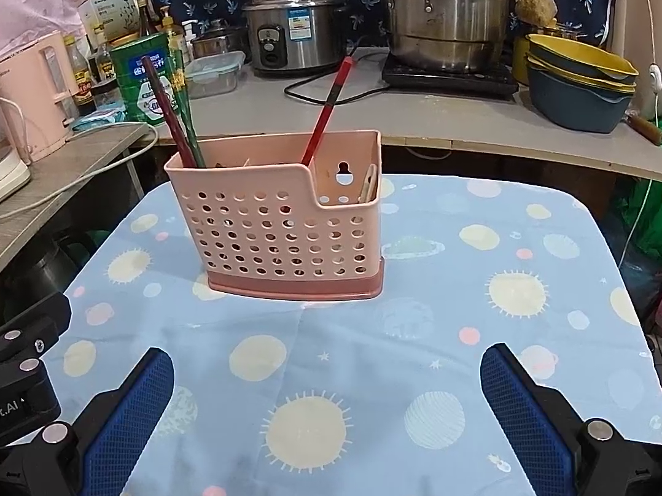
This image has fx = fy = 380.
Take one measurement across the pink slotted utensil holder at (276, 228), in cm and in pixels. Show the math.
True span: about 16.1 cm
Opposite edges: (272, 134), (277, 298)
Span in pixels = sqrt((277 - 272)^2 + (298 - 134)^2) = 164 px
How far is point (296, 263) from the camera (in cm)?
35.1
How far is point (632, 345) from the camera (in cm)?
27.5
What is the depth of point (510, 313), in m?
0.33
